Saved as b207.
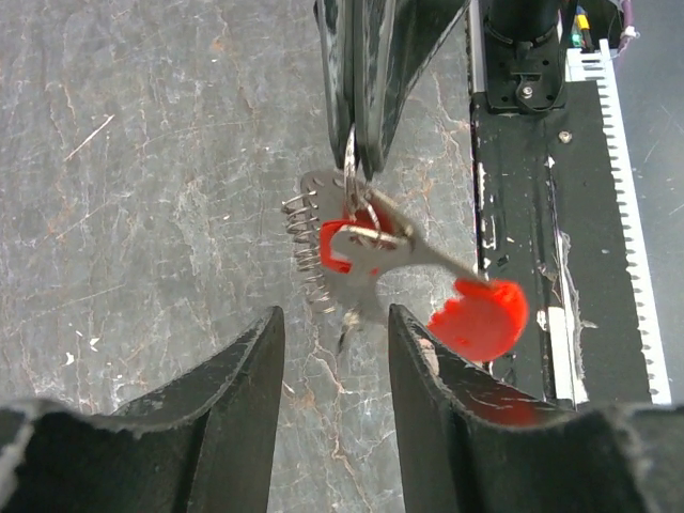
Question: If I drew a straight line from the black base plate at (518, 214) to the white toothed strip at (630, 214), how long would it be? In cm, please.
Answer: Roughly 8.9 centimetres.

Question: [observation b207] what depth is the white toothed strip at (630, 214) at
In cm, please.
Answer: Roughly 38.1 centimetres.

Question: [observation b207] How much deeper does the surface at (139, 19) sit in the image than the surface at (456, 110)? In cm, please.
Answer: Roughly 9.4 centimetres.

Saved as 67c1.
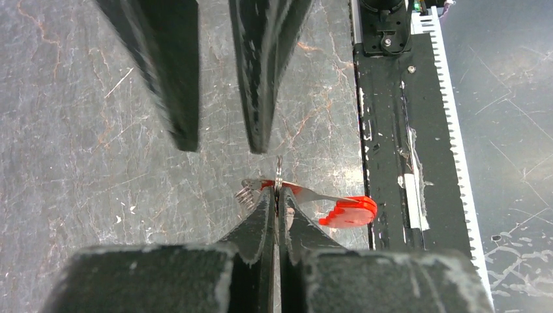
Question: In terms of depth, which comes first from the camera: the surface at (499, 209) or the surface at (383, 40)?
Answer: The surface at (499, 209).

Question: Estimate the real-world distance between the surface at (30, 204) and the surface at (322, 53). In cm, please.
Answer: Roughly 50.8 centimetres.

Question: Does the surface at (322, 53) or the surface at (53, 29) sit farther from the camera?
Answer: The surface at (53, 29).

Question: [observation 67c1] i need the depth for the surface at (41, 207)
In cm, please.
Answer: Roughly 42.6 centimetres.

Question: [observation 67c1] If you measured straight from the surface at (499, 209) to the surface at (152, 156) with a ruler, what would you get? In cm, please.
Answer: Roughly 47.5 centimetres.

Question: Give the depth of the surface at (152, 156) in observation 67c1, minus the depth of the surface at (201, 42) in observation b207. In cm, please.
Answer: -8.1 centimetres.

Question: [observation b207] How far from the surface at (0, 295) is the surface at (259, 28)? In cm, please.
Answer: Roughly 37.5 centimetres.

